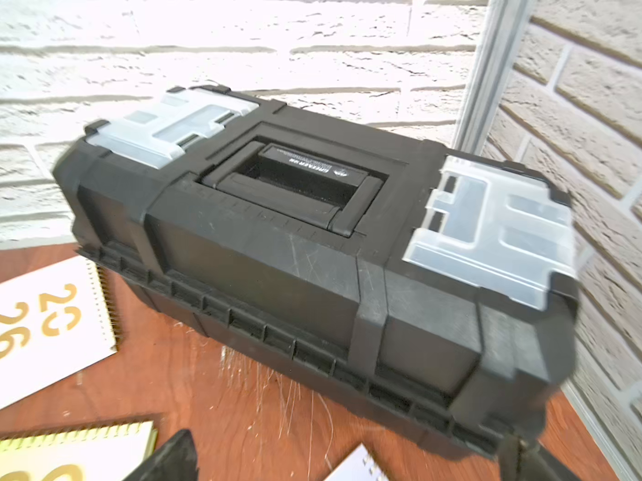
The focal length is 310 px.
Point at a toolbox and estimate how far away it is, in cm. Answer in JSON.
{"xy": [367, 255], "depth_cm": 19.1}
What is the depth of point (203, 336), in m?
0.35
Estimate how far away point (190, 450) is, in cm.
9.2
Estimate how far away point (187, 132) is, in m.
0.27
